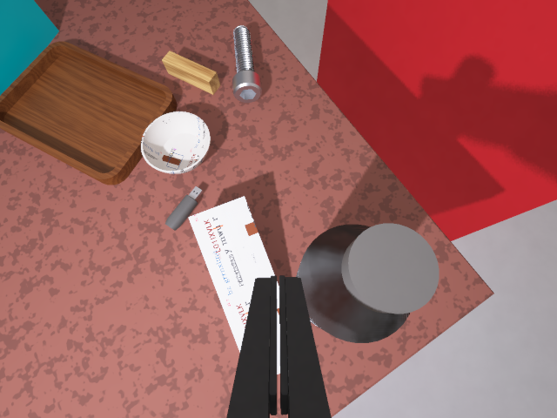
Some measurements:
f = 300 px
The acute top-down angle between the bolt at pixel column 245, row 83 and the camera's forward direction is 3 deg.
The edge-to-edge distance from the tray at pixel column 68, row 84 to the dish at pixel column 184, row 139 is 0.3 in.
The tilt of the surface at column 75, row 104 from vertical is 90 deg.
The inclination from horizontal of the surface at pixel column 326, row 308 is 65 deg.
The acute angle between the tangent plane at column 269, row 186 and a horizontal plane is 0 deg.
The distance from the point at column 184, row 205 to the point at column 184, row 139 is 3.0 in.
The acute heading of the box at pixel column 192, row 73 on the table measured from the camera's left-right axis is 29 deg.
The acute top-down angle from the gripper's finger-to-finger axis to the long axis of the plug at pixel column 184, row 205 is 56 deg.
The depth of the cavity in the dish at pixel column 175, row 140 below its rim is 0.9 in.
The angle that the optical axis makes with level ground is 72 deg.
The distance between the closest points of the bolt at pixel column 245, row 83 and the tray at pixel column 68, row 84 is 2.6 in.
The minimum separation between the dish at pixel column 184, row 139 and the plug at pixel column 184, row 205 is 0.6 in.
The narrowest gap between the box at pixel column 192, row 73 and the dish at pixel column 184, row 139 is 1.8 in.
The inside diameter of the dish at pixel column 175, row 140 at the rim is 2.5 in.
